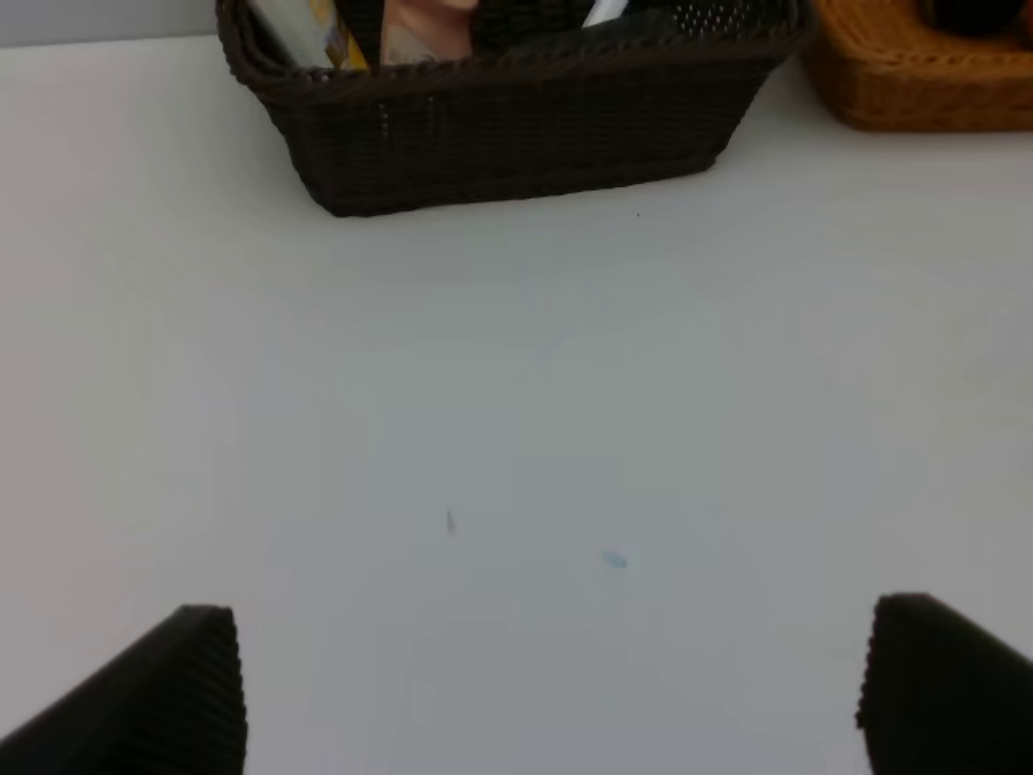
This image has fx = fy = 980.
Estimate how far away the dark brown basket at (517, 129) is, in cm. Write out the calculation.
Physical size ≈ 20.0 cm
Opposite edges: (265, 108), (748, 108)
Size in pixels = 748 - 265 = 483 px
Distance = focal length · physical size / size in pixels = 980 · 20.0 / 483 = 40.6 cm
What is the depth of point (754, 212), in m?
0.452
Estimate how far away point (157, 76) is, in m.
0.492
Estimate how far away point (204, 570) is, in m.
0.317
